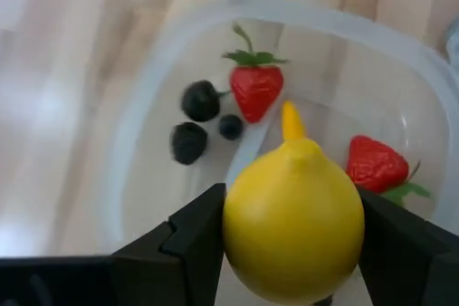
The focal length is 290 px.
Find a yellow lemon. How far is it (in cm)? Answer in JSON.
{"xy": [293, 220], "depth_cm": 7.1}
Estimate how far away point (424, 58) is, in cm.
18.2
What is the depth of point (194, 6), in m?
0.222
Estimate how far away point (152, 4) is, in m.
0.229
